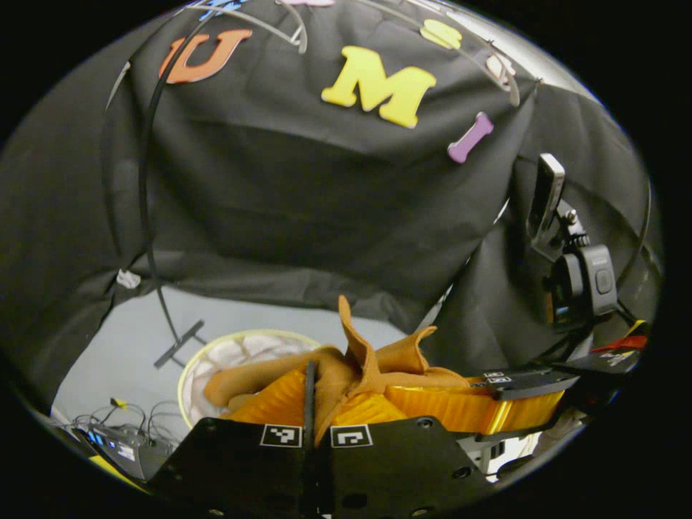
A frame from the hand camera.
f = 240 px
[request] What's the camera depth reading for point 403,96?
[reply] 56.6 cm
[request] What's the camera depth reading for point 266,306?
[reply] 110.4 cm
[request] What's the camera depth reading for point 153,231?
[reply] 73.8 cm
[request] What's the camera depth reading for point 267,201?
[reply] 77.0 cm
